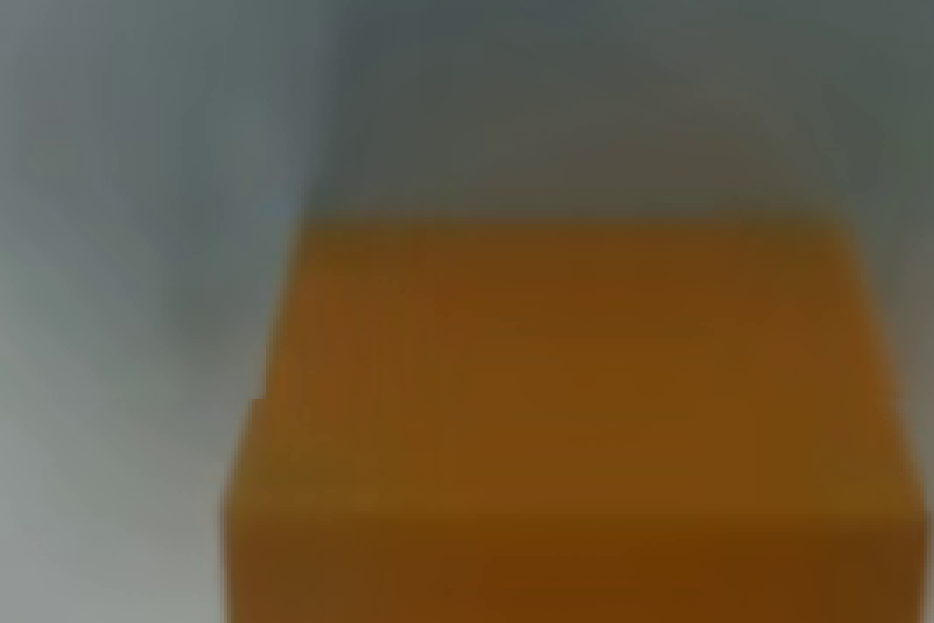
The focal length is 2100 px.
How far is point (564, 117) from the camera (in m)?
0.151
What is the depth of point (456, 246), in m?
0.151
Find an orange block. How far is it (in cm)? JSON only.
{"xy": [578, 512], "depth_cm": 11.8}
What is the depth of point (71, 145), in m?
0.151
